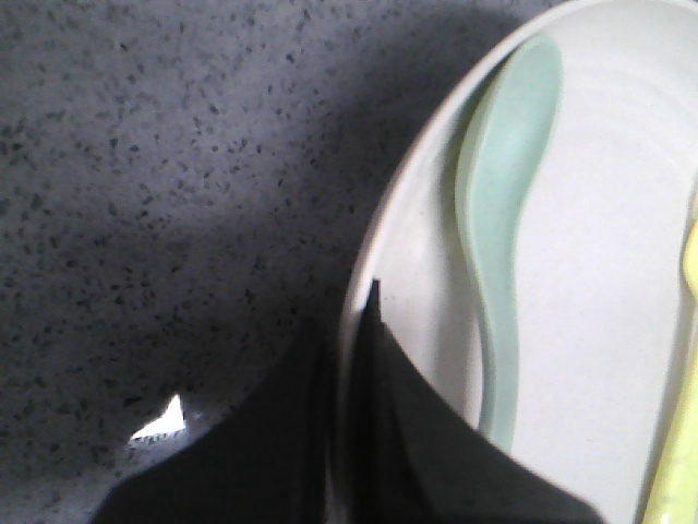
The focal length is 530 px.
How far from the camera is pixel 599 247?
0.618 ft

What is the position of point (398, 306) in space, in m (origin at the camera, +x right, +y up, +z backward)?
(0.014, -0.019, -0.150)

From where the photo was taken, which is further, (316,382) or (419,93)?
(419,93)

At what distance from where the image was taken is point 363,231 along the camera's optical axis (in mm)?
180

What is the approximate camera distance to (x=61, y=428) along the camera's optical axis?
5.26 inches

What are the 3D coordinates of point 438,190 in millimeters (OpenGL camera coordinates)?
(26, 14, -153)

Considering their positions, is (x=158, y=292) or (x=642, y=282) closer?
(x=158, y=292)

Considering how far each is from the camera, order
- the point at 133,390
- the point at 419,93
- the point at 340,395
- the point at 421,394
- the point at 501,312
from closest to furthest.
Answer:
the point at 421,394 < the point at 340,395 < the point at 133,390 < the point at 501,312 < the point at 419,93

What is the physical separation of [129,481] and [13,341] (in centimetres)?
8.7

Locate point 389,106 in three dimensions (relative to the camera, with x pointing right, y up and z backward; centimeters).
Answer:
(1.4, 4.6, -18.7)

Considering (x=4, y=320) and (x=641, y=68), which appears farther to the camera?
(x=641, y=68)

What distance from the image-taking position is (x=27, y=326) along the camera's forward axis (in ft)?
0.43

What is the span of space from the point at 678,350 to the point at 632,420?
0.04 meters

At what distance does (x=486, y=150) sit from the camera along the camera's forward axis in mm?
149

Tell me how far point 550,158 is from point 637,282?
6.1 cm

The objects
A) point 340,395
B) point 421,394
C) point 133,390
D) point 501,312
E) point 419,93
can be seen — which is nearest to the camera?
point 421,394

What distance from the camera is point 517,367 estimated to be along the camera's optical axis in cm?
17.5

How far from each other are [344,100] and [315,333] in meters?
0.09

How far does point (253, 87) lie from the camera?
0.16 meters

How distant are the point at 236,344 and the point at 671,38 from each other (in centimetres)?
16.8

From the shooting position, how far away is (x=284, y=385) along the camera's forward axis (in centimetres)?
9.1

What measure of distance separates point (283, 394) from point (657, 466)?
19.6 cm

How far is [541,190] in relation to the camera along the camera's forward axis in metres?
0.18
